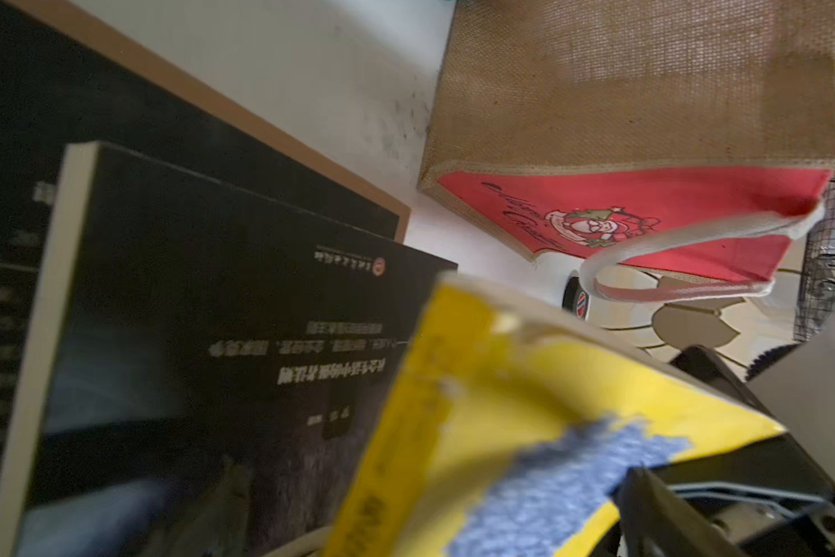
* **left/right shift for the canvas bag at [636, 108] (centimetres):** right: 13.0
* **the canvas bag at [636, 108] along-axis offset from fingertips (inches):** 7.8
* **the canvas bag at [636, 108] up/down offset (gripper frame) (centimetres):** up: 6.7
